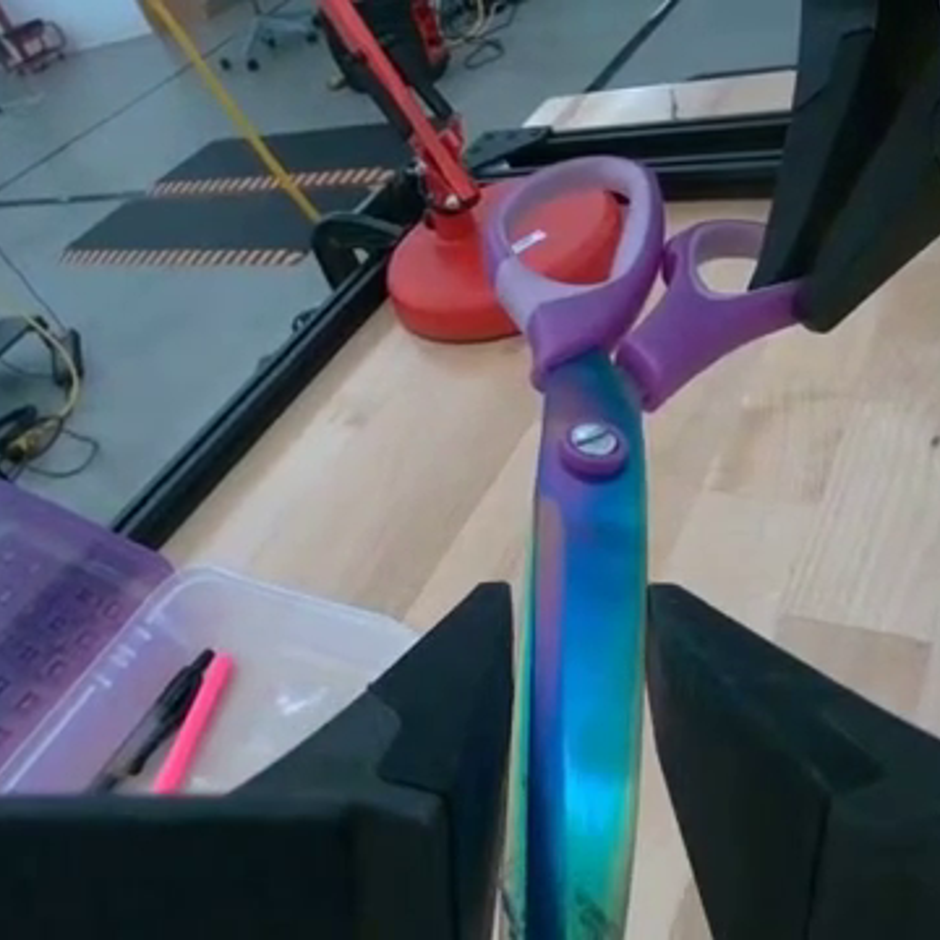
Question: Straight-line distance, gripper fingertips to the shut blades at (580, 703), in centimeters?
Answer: 2.1 centimeters from the fingertips.

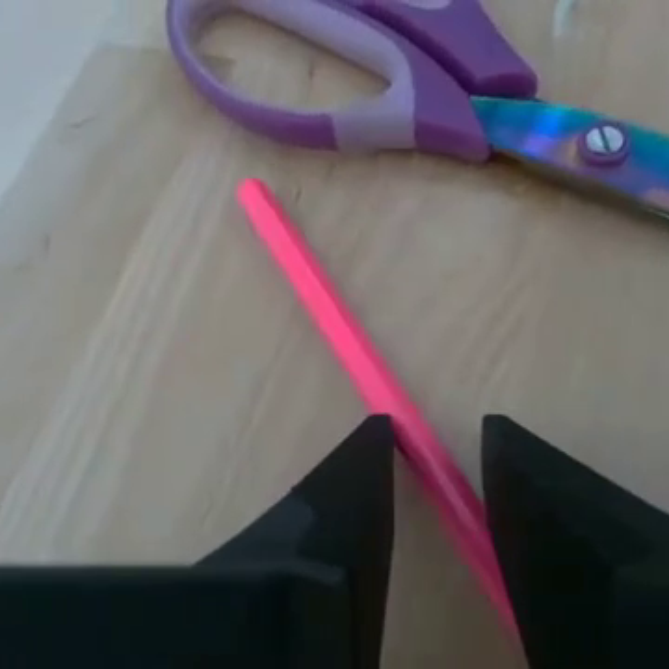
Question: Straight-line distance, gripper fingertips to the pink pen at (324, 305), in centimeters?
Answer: 3.5 centimeters from the fingertips.

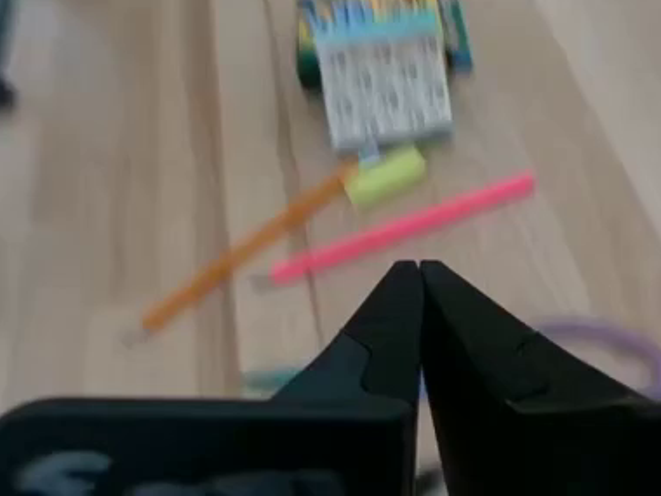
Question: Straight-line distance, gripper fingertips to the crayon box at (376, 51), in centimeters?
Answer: 25.6 centimeters from the fingertips.

